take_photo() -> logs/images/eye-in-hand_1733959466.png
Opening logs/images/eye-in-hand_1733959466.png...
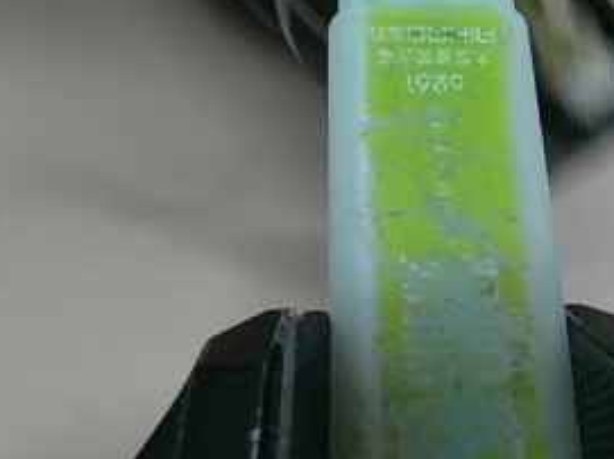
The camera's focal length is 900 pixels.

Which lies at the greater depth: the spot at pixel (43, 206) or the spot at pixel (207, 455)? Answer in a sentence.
The spot at pixel (43, 206) is the farther one.
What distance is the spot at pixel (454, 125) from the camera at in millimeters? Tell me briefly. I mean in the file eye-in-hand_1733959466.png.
101mm or so.
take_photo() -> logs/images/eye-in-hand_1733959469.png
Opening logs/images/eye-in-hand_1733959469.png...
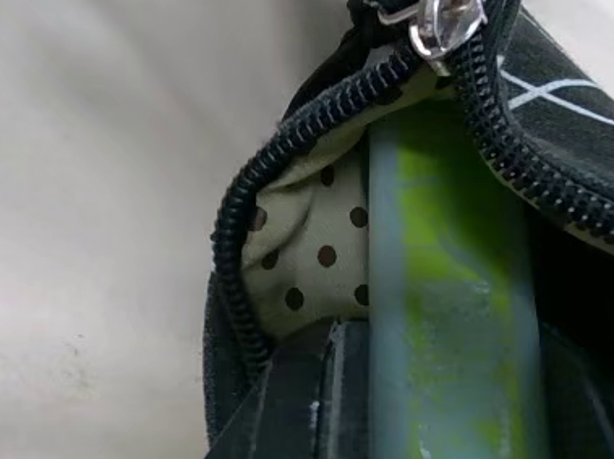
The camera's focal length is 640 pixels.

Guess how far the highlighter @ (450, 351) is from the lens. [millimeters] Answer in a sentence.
I'd estimate 77mm.
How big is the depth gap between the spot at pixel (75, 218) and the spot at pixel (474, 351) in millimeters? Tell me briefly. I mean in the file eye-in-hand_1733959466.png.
Around 131mm, I think.
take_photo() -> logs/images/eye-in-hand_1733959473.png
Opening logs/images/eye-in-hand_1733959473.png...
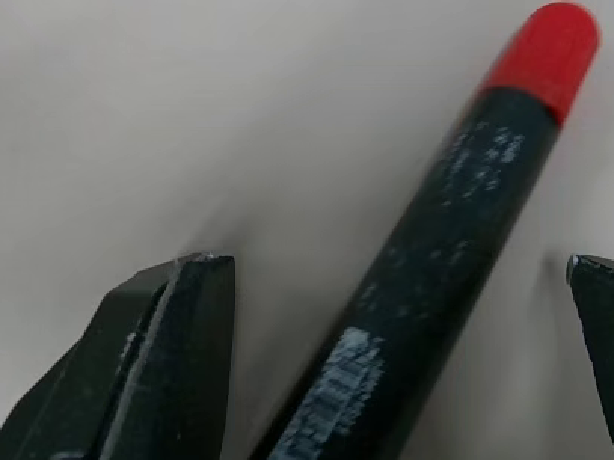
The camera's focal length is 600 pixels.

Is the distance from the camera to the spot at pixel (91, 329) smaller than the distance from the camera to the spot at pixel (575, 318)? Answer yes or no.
yes
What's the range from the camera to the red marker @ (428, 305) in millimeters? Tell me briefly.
About 88mm from the camera.
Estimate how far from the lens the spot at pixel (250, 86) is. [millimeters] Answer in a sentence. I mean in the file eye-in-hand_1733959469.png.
The spot at pixel (250, 86) sits about 172mm away.
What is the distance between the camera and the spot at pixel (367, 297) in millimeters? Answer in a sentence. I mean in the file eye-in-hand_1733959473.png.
It's 88mm away.
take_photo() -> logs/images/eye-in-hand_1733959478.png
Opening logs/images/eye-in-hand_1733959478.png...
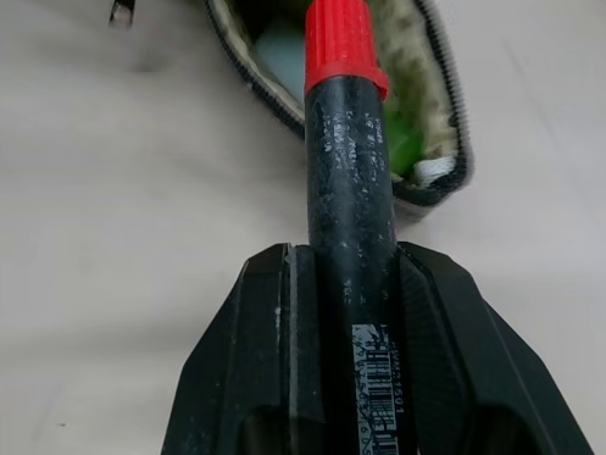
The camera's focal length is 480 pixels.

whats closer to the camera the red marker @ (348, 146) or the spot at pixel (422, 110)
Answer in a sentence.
The red marker @ (348, 146) is nearer the lens.
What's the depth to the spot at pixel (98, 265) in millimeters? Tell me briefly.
Close to 198mm.
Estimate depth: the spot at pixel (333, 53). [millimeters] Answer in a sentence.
I'd estimate 107mm.
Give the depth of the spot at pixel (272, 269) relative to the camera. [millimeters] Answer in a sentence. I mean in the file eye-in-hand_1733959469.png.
It's about 92mm away.
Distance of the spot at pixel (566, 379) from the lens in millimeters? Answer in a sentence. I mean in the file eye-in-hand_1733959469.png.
Its depth is about 72mm.
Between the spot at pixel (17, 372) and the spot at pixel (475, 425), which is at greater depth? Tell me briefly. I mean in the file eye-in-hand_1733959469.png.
The spot at pixel (17, 372), by depth.
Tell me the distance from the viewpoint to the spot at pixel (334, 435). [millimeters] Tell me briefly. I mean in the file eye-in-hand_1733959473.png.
77mm.
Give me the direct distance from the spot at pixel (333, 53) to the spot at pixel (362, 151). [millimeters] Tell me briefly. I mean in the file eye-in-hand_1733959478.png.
roughly 26mm
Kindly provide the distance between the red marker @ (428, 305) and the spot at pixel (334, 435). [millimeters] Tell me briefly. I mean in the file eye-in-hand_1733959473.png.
Somewhere around 24mm.
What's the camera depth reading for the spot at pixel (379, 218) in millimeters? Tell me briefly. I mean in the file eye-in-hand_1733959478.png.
Looks like 91mm.
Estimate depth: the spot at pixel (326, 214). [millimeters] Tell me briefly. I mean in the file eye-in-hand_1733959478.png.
Around 92mm.
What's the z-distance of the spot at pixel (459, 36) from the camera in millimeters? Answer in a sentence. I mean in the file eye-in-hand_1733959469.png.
That's 73mm.
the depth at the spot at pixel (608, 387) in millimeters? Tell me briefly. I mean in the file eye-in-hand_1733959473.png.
About 85mm from the camera.
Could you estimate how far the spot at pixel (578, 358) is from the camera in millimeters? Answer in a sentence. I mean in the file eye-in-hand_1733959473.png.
It's about 104mm away.
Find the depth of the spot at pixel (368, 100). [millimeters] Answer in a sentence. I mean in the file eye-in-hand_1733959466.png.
That's 103mm.
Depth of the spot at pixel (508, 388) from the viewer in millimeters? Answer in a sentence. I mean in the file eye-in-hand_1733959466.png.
It's roughly 84mm from the lens.
